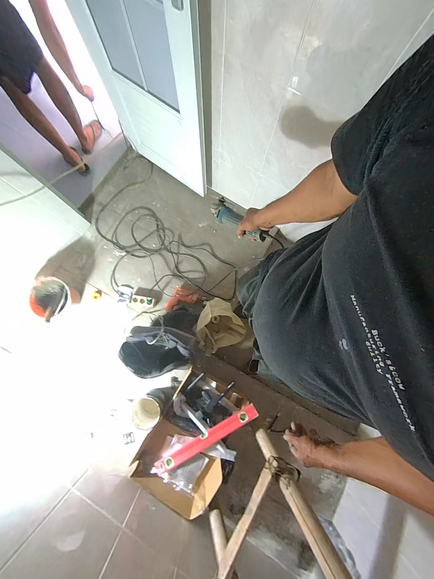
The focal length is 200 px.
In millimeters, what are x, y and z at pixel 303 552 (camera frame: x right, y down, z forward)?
(444, 1355, 1047)

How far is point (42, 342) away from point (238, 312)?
117.2 centimetres

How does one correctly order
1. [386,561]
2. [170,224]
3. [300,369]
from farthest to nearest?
[170,224] > [386,561] > [300,369]

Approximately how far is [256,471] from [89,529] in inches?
34.78

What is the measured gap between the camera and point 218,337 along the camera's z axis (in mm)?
1215

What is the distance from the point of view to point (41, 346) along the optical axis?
1.18 m

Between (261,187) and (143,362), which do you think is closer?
(143,362)

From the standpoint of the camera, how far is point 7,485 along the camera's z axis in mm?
710

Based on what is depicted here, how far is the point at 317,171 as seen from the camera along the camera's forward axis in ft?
1.31

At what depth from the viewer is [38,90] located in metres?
1.05

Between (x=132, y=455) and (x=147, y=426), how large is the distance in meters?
0.22

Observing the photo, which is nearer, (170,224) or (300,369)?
(300,369)

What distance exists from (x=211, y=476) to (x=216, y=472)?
32 millimetres

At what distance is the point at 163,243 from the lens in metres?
1.37

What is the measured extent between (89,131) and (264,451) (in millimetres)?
2154

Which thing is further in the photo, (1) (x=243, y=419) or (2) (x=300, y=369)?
(1) (x=243, y=419)

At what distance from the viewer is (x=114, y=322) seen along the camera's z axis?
1.29 m

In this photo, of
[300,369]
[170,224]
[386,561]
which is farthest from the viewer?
[170,224]

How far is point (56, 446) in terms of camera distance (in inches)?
35.36

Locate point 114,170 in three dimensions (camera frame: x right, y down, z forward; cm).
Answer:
(-71.5, -83.4, 142.4)

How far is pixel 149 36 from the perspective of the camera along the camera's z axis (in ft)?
2.36

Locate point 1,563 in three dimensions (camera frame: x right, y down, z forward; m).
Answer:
(-0.614, 0.781, 0.581)

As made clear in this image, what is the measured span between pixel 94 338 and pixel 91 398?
328 millimetres
